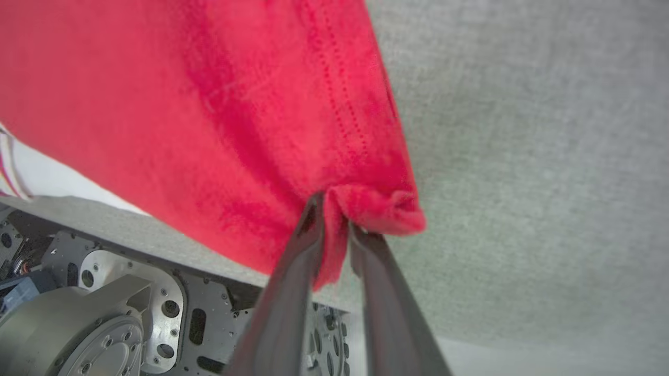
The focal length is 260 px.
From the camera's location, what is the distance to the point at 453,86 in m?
0.091

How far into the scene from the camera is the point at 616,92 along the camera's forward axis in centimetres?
8.4

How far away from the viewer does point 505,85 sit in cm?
9.0

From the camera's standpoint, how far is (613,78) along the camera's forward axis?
0.270 ft

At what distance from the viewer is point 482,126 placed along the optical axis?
0.093 metres
